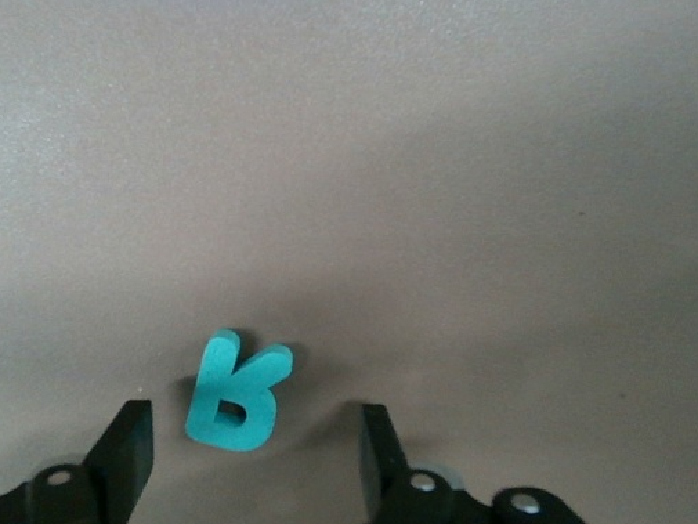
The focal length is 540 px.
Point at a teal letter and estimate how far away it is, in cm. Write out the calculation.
Pixel: (239, 391)
Edge pixels: (195, 381), (275, 403)
Span in pixels = √((275 − 195)² + (403 − 381)²) = 83 px
Real span ≈ 2.4 cm
Distance from the camera = focal length × real span ÷ span in pixels = 540 × 2.4 ÷ 83 = 15.6 cm
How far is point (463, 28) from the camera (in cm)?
14.1
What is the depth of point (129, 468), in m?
0.14
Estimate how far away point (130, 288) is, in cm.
15.8
